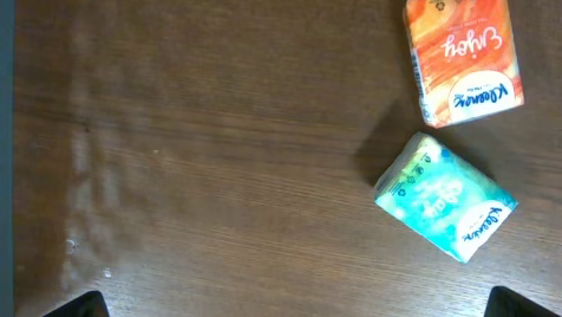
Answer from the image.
Given point x=197, y=12 and point x=100, y=267, return the one farther from the camera. Tell me briefly. Point x=100, y=267 is the farther one.
Depth to point x=312, y=89, please. Report lengths in inches. Tell me briefly. Close to 10.1 inches.
Determine the distance from point x=350, y=52 to point x=541, y=279. Report lengths in inches. Tell me briefly. It comes to 8.3 inches.
Find the distance between point x=378, y=176 and the camera. Report lengths in inches. Tell me briefly. Roughly 10.3 inches.
Where along the depth axis is point x=550, y=6, counting from the camera (inches)? Tell me briefly. 9.0 inches, roughly.
